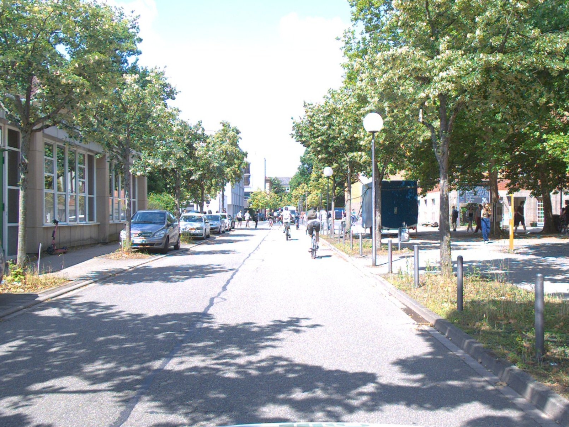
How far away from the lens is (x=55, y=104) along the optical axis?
13.5 metres

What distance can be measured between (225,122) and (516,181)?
84.6 feet

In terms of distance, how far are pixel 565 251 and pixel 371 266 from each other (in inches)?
265

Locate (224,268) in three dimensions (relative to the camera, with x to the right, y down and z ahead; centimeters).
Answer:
(-165, 145, 1584)

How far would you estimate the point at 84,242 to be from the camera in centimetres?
2514

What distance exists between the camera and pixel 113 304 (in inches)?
397

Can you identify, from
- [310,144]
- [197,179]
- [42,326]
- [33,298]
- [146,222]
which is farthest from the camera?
[197,179]

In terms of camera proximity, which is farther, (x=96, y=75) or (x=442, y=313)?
(x=96, y=75)

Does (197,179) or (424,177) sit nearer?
(424,177)

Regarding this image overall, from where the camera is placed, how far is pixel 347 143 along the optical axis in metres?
27.4

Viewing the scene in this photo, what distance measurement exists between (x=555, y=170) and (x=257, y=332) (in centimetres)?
3433

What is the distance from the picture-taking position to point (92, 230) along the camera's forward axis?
86.0 ft

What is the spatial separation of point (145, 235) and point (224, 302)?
12.2 metres

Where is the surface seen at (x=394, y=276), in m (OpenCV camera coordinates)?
(2.41, 1.31, 12.57)

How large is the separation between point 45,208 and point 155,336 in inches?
621

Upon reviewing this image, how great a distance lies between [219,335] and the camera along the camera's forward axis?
7.31 metres

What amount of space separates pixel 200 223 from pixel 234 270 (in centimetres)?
1831

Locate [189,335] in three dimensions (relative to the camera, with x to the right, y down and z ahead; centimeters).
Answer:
(-119, 145, 722)

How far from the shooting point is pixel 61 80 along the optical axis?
10689mm

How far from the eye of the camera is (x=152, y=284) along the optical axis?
12682 millimetres

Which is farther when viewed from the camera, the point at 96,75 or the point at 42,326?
the point at 96,75

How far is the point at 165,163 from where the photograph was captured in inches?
1063

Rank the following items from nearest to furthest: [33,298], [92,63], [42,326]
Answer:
[42,326] → [33,298] → [92,63]
